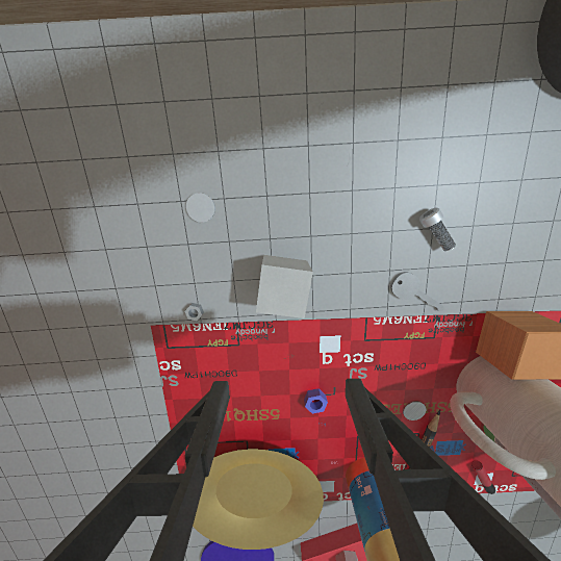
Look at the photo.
the bolt seen at (437,228) depth from viewpoint = 208 mm
the key seen at (411,289) depth = 231 mm
measured distance the bolt seen at (437,228) to the key seen at (411,289) = 54 mm
estimated 3D distance, the cube seen at (284,286) to the mug seen at (521,426) = 203 mm
